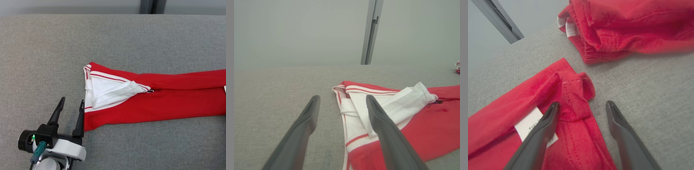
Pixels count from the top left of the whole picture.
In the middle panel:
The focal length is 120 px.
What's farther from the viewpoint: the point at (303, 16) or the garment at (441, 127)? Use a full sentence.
Of the point at (303, 16) and the garment at (441, 127), the one farther from the camera is the point at (303, 16).
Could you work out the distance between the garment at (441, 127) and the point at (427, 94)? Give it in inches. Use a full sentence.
The point at (427, 94) lies at a distance from the garment at (441, 127) of about 2.2 inches.
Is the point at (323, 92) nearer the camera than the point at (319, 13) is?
Yes.
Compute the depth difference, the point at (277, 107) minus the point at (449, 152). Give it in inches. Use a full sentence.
From the viewpoint, the point at (277, 107) is farther than the point at (449, 152) by approximately 1.9 inches.
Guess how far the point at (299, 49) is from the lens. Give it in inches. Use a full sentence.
The distance between the camera and the point at (299, 49) comes out to 22.9 inches.
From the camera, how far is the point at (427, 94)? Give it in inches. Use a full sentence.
In this image, the depth of the point at (427, 94) is roughly 7.1 inches.
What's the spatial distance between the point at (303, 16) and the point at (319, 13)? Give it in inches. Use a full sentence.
The 3D distance between the point at (303, 16) and the point at (319, 13) comes to 2.7 inches.
